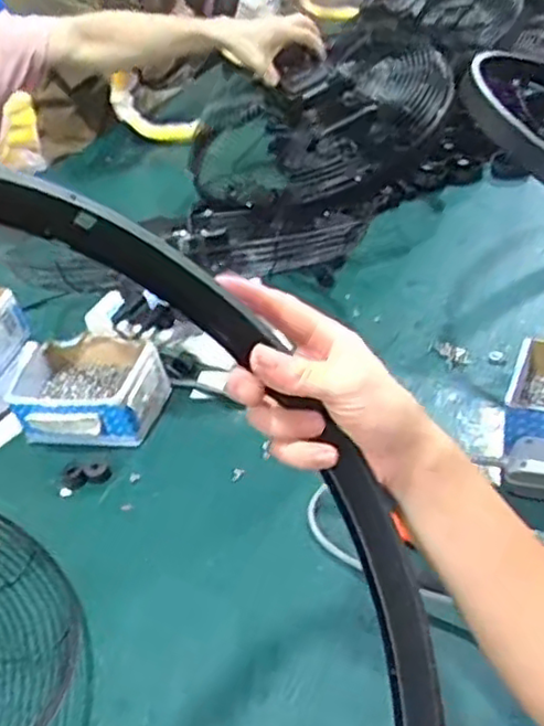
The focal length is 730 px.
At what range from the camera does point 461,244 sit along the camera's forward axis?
3.369ft

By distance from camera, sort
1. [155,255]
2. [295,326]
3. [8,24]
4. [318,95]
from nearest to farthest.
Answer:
1. [155,255]
2. [295,326]
3. [318,95]
4. [8,24]

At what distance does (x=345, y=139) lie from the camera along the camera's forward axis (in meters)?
1.290

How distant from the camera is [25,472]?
791mm

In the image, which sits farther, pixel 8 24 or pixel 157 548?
pixel 8 24

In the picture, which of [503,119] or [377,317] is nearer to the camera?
[503,119]

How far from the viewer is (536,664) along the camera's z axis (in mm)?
410

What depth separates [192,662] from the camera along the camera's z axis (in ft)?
1.907

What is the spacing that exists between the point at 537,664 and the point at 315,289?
0.647 m

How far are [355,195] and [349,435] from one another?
828mm

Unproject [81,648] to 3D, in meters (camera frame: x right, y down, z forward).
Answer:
(-0.163, 0.243, 0.603)

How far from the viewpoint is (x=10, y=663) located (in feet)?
1.945

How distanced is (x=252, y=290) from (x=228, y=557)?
0.320 metres

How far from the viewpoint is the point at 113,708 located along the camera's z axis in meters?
0.557

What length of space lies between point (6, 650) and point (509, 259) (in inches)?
30.10

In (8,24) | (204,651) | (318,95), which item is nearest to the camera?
(204,651)

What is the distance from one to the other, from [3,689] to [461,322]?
64.0 centimetres

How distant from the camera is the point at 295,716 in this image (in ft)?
1.728

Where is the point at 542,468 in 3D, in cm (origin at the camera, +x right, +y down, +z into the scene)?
(23.9, 9.3, 62.8)

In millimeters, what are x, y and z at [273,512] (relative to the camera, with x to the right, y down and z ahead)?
(1, 145, 692)

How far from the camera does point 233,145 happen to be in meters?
1.414

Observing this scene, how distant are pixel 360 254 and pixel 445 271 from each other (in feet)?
0.386

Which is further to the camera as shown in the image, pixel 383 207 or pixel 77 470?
pixel 383 207
